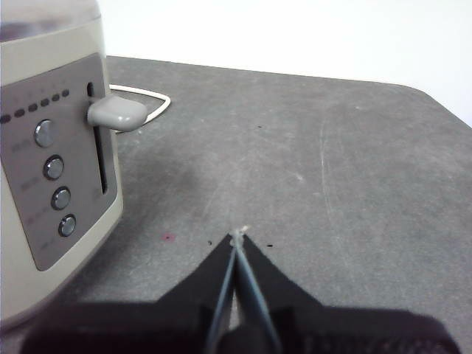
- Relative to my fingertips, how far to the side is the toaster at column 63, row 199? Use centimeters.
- 10.3 centimeters left.
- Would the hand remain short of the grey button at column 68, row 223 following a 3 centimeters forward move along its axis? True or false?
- True.
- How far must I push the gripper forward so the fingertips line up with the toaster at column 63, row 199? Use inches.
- Around 2.4 inches.
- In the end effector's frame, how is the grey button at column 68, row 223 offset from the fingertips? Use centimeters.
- 10.5 centimeters left, 2.7 centimeters down, 6.3 centimeters forward.
